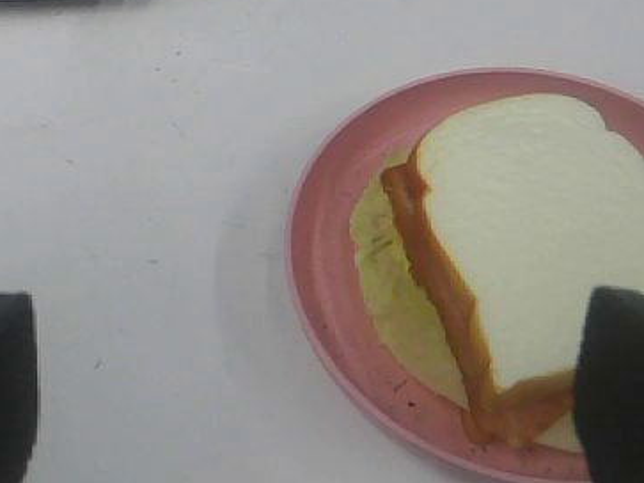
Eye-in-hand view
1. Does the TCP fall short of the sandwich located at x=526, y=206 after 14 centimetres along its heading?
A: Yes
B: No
A
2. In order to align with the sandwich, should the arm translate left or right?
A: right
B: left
A
